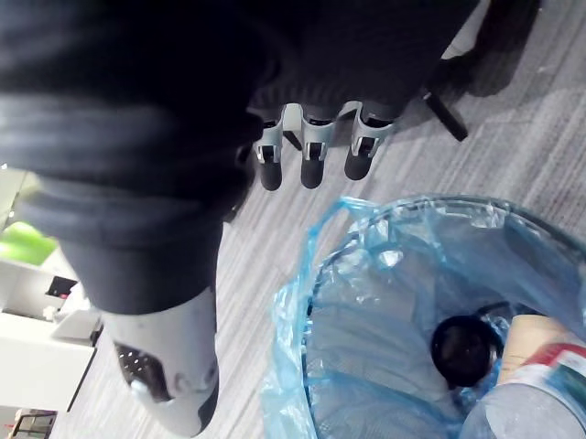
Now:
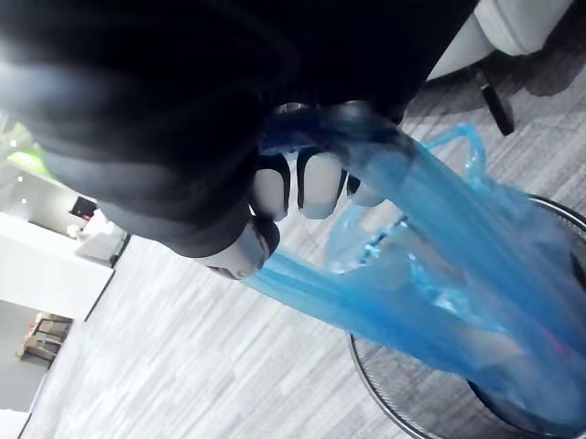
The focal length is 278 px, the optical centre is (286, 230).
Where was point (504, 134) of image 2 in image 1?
[460, 140]
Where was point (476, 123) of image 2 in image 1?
[428, 134]
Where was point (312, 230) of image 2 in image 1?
[289, 271]
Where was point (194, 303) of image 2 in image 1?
hidden
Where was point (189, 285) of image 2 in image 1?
hidden
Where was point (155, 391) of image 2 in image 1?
out of view
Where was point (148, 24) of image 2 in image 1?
on the gripper
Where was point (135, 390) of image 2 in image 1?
out of view
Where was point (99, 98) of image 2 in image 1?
on the gripper
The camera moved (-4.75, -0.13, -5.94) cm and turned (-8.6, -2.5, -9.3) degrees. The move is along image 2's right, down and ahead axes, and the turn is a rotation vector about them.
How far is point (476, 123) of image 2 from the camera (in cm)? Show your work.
Same point in image 1: (428, 134)
Lens distortion: small
With the camera's turn undone = (428, 134) rotated by (8.6, 2.5, 9.3) degrees = (472, 110)
Parallax in y = 110 - 123 = -13 px
Pixels from centre = 110 - 230 = -120 px
Depth = (focal length * move down - pixels from centre * move ahead) / parallax = (278 * (-0.13) - (-120) * (-5.94)) / (-13) = (-36.14 - 712.8) / (-13) = -748.94 / (-13) = 57.6 cm
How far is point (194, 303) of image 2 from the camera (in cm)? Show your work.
Same point in image 1: hidden, so can't triangulate
Depth by eye: about 130.2 cm
